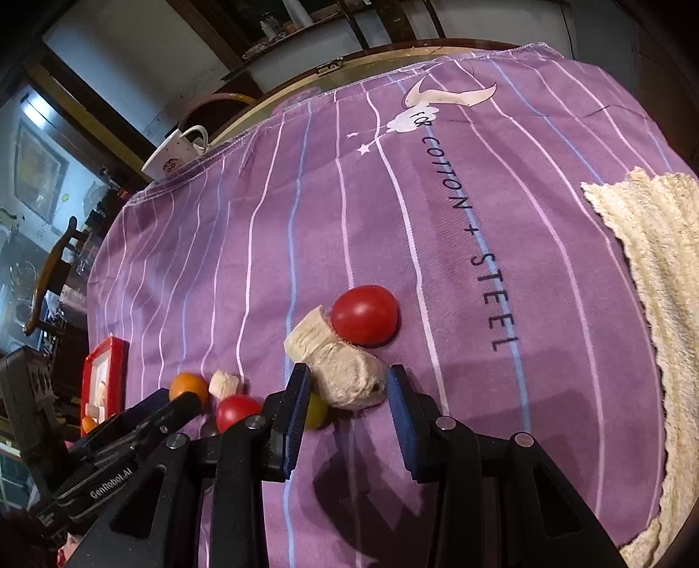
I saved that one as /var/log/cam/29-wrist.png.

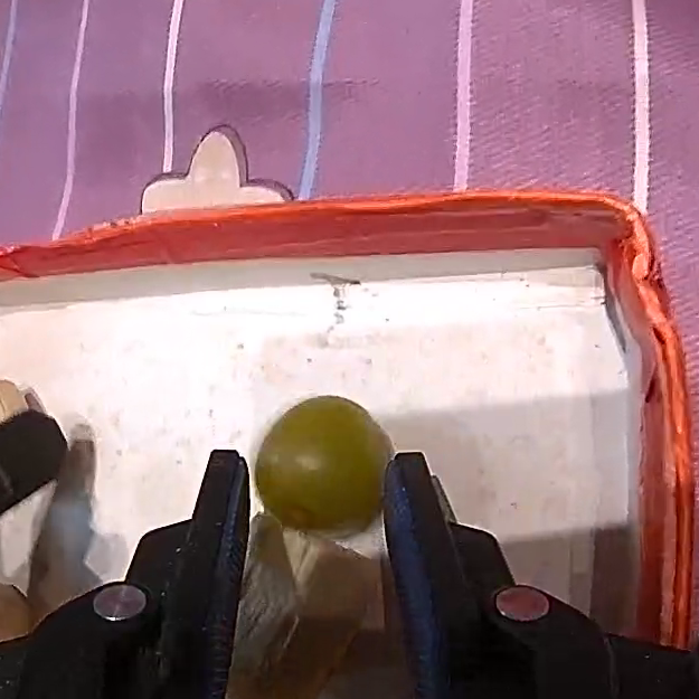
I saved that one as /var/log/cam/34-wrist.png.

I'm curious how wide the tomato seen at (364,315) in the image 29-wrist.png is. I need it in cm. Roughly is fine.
3 cm

